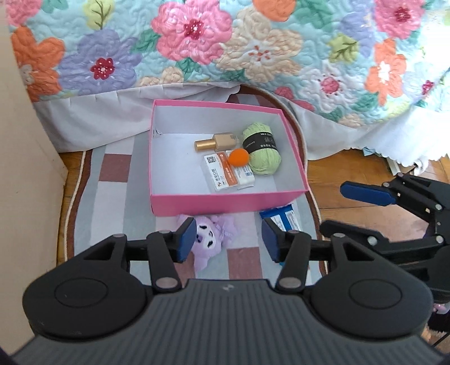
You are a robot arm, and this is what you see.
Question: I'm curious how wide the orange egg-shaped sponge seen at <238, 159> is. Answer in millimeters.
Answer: 46mm

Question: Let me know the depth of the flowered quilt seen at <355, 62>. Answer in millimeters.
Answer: 300mm

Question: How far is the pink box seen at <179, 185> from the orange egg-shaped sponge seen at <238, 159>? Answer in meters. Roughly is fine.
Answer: 0.14m

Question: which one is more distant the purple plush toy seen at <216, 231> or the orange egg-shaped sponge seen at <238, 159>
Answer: The orange egg-shaped sponge

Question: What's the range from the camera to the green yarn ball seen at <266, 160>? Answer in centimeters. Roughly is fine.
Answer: 44cm

